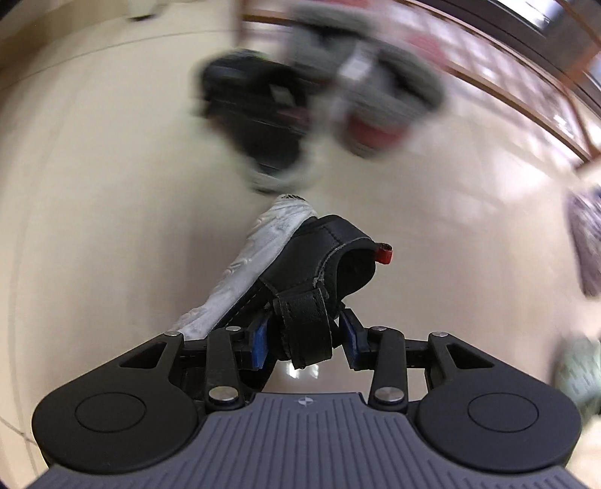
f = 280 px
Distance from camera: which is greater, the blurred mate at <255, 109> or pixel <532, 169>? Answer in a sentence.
Comparing pixel <532, 169> and the blurred mate at <255, 109>, the more distant object is pixel <532, 169>.
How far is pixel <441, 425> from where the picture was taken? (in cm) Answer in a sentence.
Pixel <441, 425> is at a depth of 4.7 centimeters.
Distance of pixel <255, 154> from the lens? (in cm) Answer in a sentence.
From where the picture was taken, pixel <255, 154> is about 23.3 centimeters away.
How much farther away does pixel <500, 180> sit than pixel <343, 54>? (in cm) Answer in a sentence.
The depth of pixel <500, 180> minus the depth of pixel <343, 54> comes out to 10.3 centimeters.
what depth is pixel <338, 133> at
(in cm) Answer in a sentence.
The picture puts pixel <338, 133> at a depth of 29.2 centimeters.
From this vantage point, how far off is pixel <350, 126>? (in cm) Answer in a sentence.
In camera coordinates, pixel <350, 126> has a depth of 25.5 centimeters.
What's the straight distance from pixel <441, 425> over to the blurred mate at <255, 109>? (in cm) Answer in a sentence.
Measured in 3D, the distance from pixel <441, 425> to the blurred mate at <255, 109> is 22.1 centimeters.
